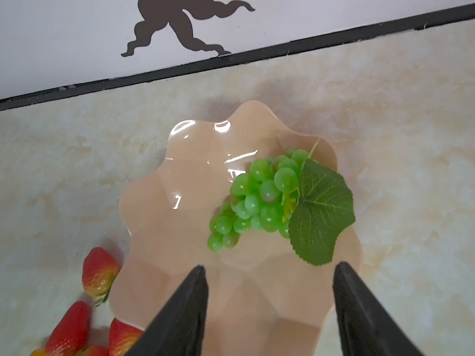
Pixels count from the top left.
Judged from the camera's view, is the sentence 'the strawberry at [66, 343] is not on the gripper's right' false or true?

True.

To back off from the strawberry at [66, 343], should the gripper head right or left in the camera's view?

Right.

